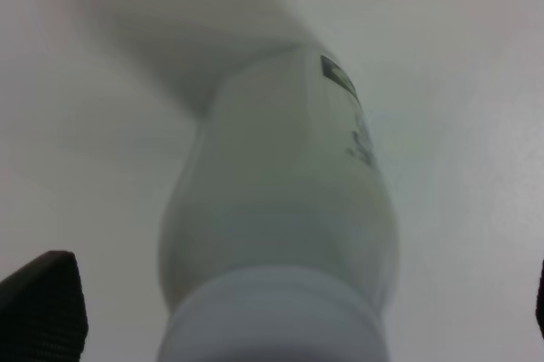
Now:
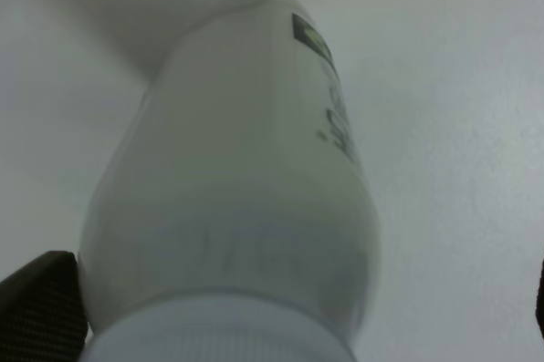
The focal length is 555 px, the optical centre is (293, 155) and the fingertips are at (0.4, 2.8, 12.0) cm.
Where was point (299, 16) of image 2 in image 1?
[327, 57]
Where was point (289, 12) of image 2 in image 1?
[318, 55]
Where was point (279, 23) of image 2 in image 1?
[308, 63]
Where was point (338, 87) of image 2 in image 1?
[362, 115]
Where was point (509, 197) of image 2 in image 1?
[516, 211]
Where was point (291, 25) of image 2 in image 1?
[321, 66]
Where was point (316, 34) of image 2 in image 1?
[341, 71]
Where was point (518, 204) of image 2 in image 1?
[524, 217]
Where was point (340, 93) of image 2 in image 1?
[363, 119]
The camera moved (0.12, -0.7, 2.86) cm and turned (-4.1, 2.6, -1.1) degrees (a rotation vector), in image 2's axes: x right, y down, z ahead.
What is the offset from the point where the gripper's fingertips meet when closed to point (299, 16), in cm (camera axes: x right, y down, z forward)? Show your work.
Same point in image 1: (327, 57)
Lens distortion: small
Without the rotation = (327, 57) rotated by (4.1, -2.6, 1.1) degrees = (304, 16)
Shift in x = 304 - 299 = 5 px, too small to triangulate
Depth by eye ≈ 17.6 cm
Right of the camera = (x - centre x) * depth / focal length = (299 - 293) * 17.6 / 555 = 0.2 cm
Down from the camera = (y - centre y) * depth / focal length = (16 - 155) * 17.6 / 555 = -4.4 cm
From the fingertips = (right, down, depth) - fingertips = (0.2, -4.4, 17.6) - (0.4, 2.8, 12.0) = (-0.2, -7.2, 5.6) cm
If I closed now, would that point be between the fingertips? no
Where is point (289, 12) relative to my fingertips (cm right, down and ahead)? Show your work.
Same point in image 1: (318, 55)
Lens distortion: small
Without the rotation = (318, 55) rotated by (4.1, -2.6, 1.1) degrees = (295, 14)
Shift in x = 295 - 289 = 6 px, too small to triangulate
Depth by eye ≈ 17.5 cm
Right of the camera = (x - centre x) * depth / focal length = (289 - 293) * 17.5 / 555 = -0.1 cm
Down from the camera = (y - centre y) * depth / focal length = (12 - 155) * 17.5 / 555 = -4.5 cm
From the fingertips = (right, down, depth) - fingertips = (-0.1, -4.5, 17.5) - (0.4, 2.8, 12.0) = (-0.5, -7.3, 5.5) cm
If I closed now, would that point be between the fingertips? no
